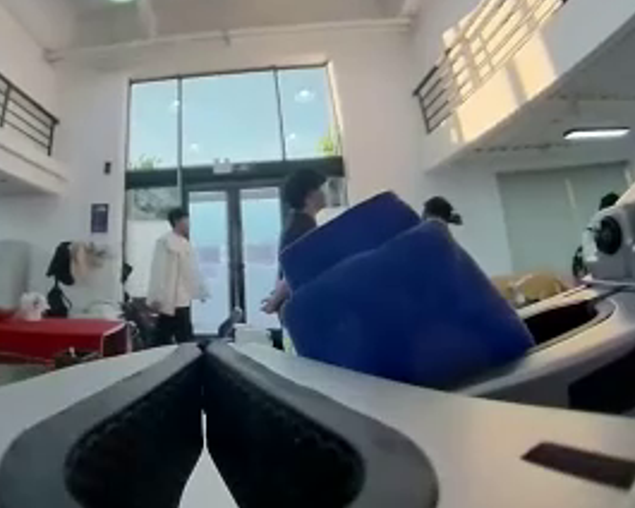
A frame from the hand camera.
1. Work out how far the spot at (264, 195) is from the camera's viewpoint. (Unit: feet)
18.5
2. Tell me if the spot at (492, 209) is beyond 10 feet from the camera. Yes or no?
Yes.
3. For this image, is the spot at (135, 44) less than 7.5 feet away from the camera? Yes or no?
No.
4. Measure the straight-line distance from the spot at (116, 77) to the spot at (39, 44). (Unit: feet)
4.9
